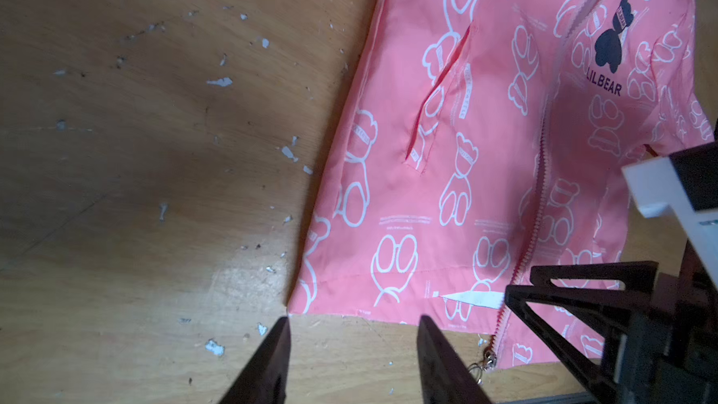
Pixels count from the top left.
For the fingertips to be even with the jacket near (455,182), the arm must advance 0.115 m.
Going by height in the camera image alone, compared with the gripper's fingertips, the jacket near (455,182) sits higher.
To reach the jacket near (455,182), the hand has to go right.
